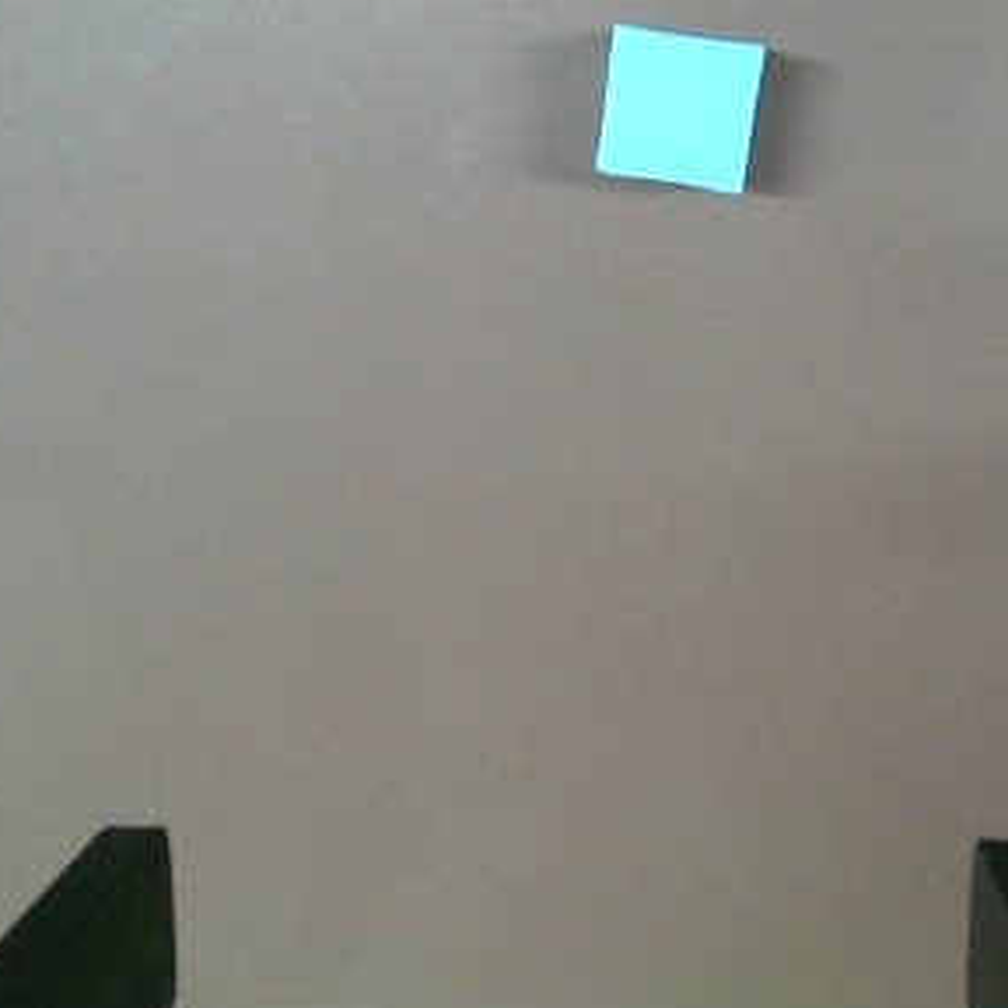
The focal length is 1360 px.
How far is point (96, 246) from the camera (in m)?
0.62
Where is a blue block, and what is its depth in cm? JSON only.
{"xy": [684, 92], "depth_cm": 53.8}
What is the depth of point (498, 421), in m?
0.63
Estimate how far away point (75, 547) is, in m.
0.66
